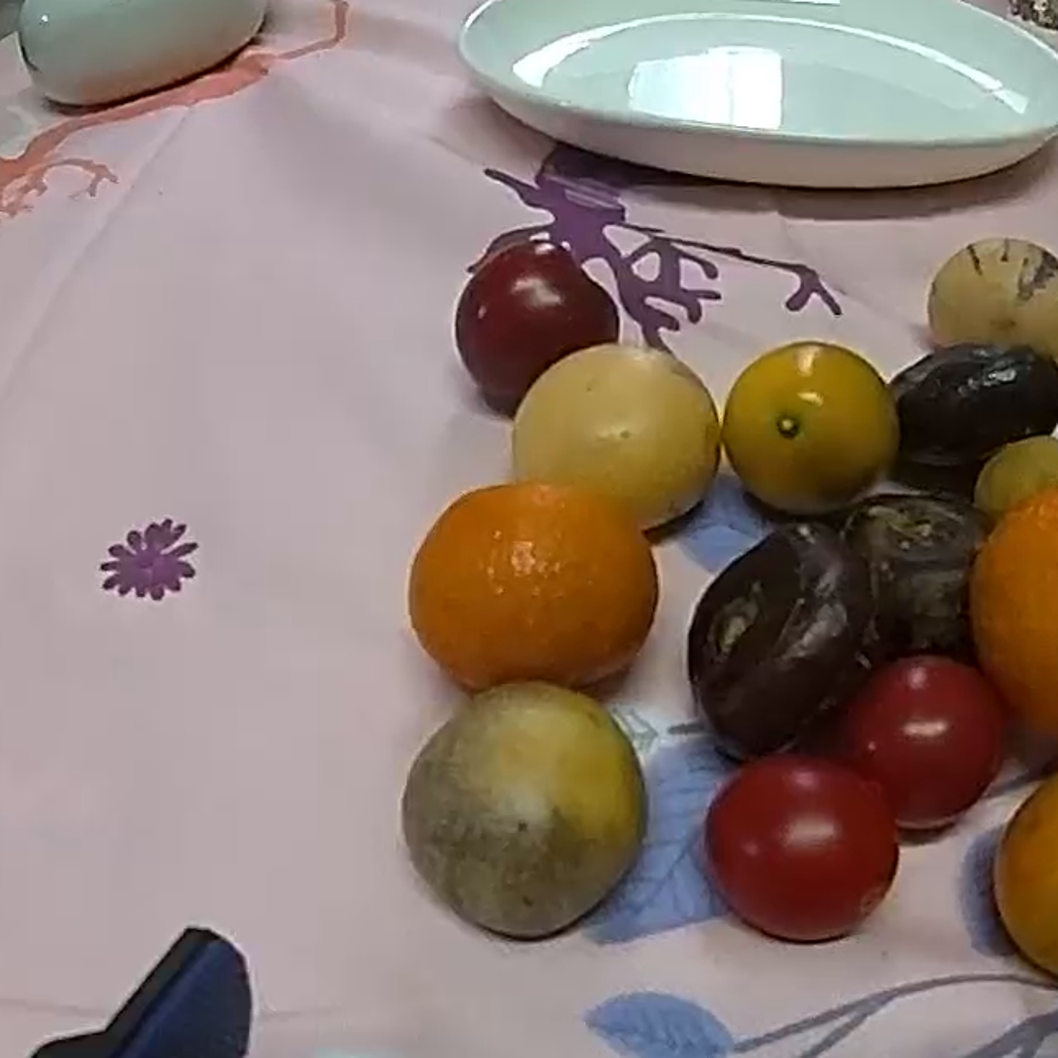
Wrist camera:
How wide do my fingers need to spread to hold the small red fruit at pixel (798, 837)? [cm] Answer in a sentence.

That'd be about 3.0 centimeters.

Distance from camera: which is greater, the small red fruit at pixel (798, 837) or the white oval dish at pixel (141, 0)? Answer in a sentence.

The white oval dish, it's more distant.

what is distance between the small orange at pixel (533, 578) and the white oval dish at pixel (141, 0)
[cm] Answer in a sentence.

It's about 42.8 centimeters.

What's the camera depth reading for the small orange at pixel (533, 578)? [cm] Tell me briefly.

Around 17.1 centimeters.

